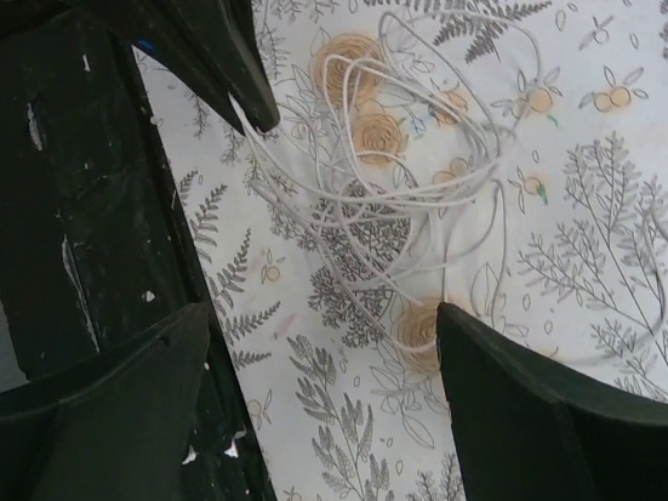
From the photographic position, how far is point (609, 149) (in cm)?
23.1

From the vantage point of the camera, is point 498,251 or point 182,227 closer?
point 498,251

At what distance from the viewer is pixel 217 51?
0.438ft

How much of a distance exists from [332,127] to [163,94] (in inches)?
4.09

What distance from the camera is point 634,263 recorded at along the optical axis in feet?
0.743

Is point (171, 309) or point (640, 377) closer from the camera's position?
point (640, 377)

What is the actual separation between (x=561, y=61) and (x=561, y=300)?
0.118 metres

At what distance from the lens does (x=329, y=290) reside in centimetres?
25.2

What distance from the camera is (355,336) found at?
0.248 m

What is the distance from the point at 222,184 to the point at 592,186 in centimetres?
19.0

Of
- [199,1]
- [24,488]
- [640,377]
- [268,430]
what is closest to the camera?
[24,488]

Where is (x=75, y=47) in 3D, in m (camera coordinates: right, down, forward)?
(-0.161, -0.126, 0.291)

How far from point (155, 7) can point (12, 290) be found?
0.241m

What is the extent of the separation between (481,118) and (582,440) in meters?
0.205

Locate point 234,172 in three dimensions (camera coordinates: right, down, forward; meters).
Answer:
(-0.055, -0.043, 0.264)

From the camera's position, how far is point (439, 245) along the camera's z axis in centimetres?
24.3

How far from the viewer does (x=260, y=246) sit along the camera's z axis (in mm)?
260

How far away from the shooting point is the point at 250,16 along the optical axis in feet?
0.524

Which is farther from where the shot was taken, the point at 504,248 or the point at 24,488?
the point at 504,248

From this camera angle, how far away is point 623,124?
0.230 meters

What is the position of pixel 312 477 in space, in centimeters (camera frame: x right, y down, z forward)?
(-1.2, 11.9, 24.9)

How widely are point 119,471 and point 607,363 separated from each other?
0.725 ft

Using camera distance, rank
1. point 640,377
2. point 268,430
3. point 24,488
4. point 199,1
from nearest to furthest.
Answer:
1. point 24,488
2. point 199,1
3. point 640,377
4. point 268,430
